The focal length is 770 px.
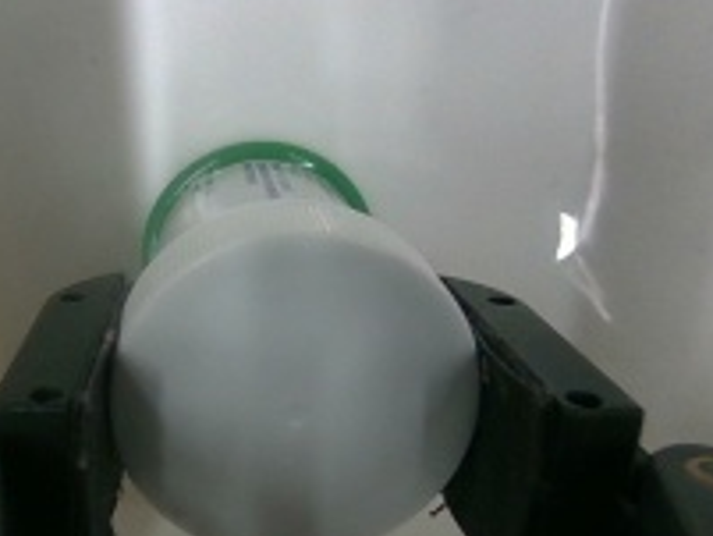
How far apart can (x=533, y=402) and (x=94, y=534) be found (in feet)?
0.146

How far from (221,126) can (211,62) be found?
1.1 cm

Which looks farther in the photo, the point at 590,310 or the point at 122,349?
the point at 590,310

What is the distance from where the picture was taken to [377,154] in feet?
0.449

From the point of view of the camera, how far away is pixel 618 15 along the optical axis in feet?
0.443

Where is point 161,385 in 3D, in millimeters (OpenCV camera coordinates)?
(-21, 12, 80)

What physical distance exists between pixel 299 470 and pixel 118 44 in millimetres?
78

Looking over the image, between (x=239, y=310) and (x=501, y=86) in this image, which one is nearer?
(x=239, y=310)

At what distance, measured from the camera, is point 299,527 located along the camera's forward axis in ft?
0.278

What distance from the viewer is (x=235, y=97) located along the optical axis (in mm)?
129

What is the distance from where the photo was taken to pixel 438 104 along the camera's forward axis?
135mm

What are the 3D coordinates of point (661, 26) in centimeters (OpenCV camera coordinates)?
(4.7, -3.8, 13.7)

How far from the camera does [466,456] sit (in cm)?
9.2

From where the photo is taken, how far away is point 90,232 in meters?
0.133

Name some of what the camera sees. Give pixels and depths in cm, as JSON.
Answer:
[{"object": "white round bottle", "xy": [285, 402], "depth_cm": 8.1}]

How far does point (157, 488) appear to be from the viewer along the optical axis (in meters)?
0.082

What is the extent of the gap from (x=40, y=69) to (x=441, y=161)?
70 mm

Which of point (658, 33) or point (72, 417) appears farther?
point (658, 33)
